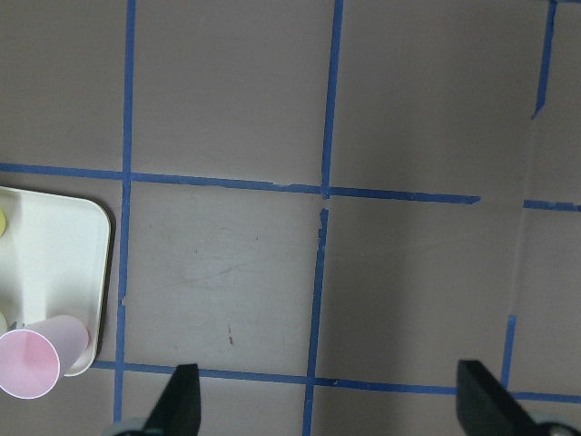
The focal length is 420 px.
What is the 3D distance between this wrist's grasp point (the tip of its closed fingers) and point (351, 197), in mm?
362

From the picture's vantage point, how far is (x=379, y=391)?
531 mm

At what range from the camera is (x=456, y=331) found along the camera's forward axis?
0.522 m

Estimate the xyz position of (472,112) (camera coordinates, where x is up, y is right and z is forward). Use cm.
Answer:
(12.7, 21.2, 49.6)

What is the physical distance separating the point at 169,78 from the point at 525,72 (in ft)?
1.372

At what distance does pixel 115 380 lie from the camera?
0.534 metres

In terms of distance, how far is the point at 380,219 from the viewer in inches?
20.07

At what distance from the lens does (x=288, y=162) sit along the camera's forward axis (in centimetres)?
50.5

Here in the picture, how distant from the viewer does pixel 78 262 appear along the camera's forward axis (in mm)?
517

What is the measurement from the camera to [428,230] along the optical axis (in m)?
0.510

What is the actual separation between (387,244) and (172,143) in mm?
287

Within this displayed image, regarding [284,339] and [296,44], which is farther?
[284,339]

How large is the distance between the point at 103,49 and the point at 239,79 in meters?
0.164

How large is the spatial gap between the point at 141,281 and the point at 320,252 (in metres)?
0.225

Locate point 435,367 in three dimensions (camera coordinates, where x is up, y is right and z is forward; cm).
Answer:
(-18.5, 17.8, 52.6)

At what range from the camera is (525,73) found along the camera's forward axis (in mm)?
491

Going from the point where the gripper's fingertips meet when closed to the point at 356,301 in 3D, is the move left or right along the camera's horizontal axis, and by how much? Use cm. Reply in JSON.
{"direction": "right", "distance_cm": 6.6}

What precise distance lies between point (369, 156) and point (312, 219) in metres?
0.101

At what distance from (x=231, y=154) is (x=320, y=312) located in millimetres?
222

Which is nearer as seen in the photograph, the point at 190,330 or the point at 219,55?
the point at 219,55

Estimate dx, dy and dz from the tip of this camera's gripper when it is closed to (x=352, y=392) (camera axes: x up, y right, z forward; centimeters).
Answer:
(-16.1, 6.3, 37.1)

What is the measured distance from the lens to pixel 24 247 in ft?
1.696

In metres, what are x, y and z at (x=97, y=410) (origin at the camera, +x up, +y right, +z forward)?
(-0.244, -0.251, 0.538)

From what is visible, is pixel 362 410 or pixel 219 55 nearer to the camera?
pixel 219 55

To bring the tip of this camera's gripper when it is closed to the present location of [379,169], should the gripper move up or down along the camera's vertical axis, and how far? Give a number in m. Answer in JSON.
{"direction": "up", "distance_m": 0.118}
